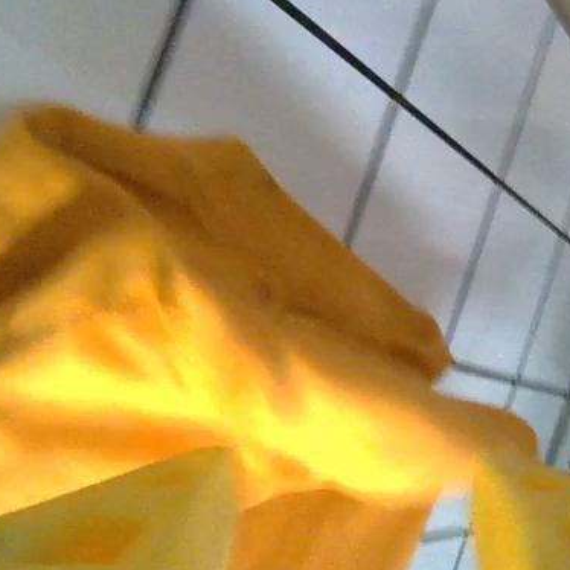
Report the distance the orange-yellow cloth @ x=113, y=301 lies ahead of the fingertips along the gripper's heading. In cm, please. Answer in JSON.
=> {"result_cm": 5.9}
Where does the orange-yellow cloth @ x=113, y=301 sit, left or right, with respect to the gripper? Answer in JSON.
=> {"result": "left"}
